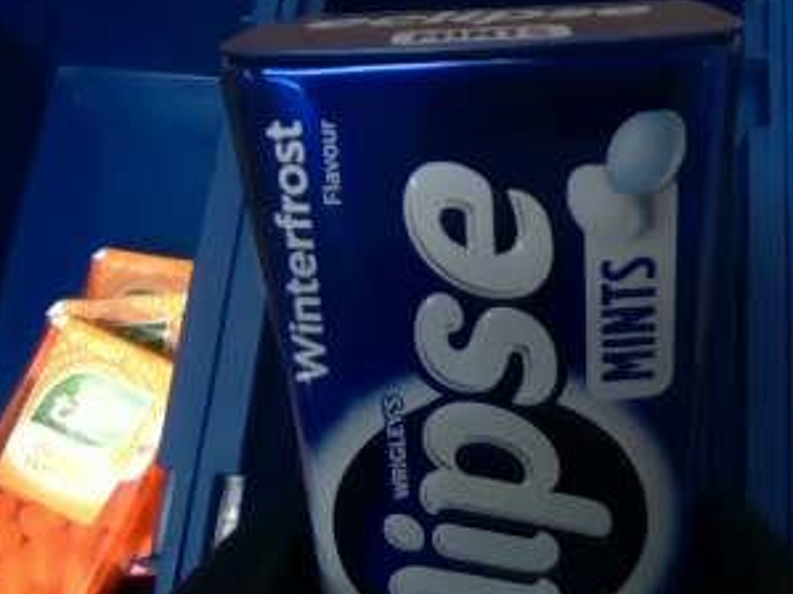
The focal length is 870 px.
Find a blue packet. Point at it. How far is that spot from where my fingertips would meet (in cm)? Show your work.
Where the fingertips would meet: pixel (531, 479), depth ≈ 9.9 cm
Blue packet: pixel (484, 147), depth ≈ 6.6 cm
Forward = object depth − fingertip depth = 6.6 − 9.9 = -3.3 cm
Right of the fingertips ≈ -0.4 cm
Down from the fingertips ≈ -3.5 cm
Straight-line distance = √(forward² + right² + down²) = √((-3.3)² + (-0.4)² + (-3.5)²) = 4.8 cm
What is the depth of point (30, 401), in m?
0.185
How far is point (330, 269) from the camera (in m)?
0.067
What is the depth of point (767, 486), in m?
0.147
